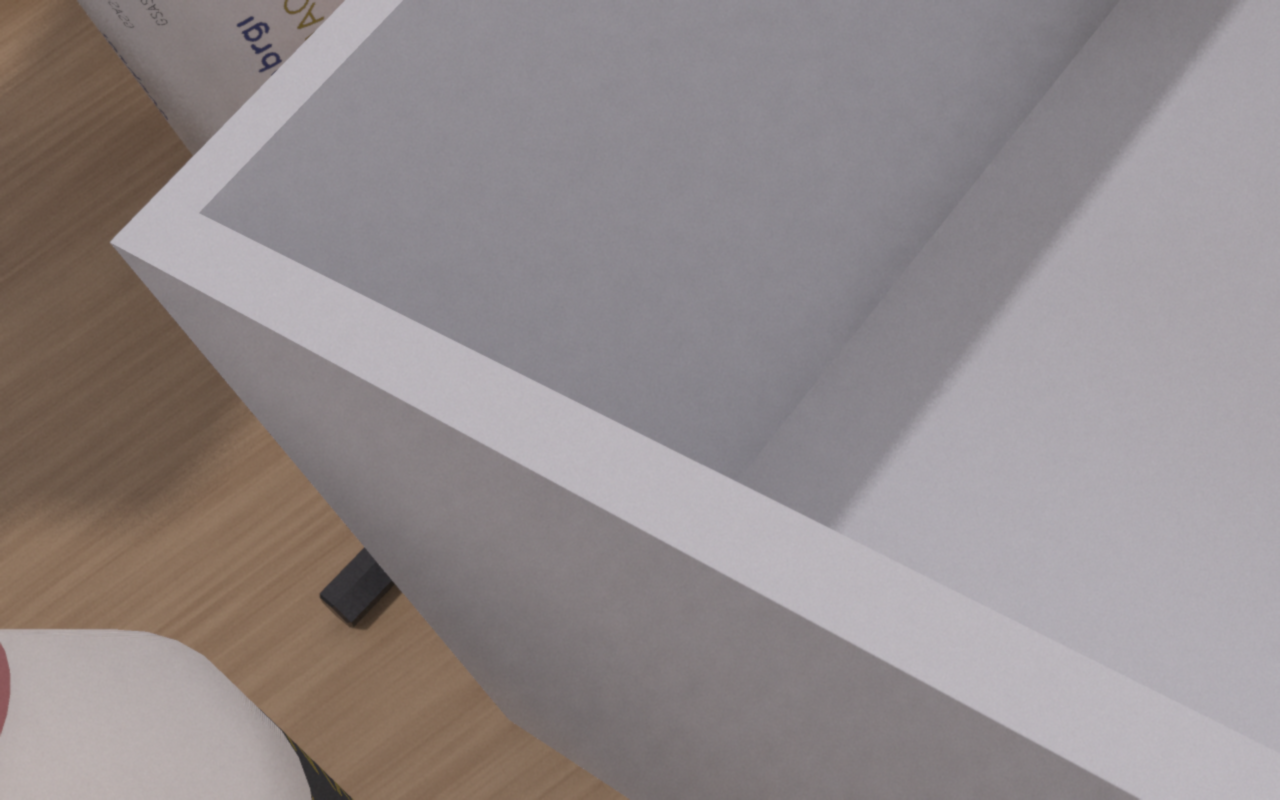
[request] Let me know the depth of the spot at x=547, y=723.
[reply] 11.6 inches
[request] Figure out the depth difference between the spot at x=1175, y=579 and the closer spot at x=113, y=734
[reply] 3.4 inches
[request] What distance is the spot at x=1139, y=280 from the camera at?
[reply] 12.7 inches
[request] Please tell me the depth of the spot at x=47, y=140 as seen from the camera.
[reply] 18.1 inches
